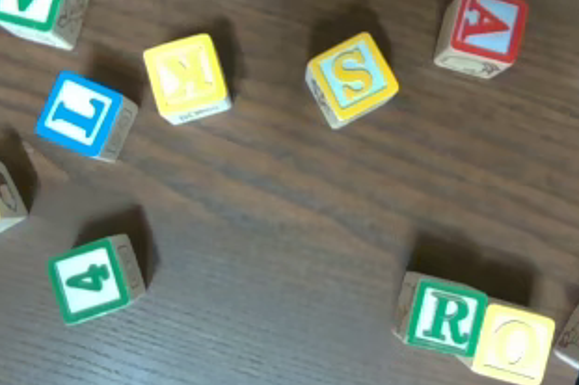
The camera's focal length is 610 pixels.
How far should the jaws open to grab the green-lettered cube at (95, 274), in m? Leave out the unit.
0.036
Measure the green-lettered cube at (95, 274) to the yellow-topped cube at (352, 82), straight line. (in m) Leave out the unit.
0.136
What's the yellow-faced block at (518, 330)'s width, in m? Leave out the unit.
0.028
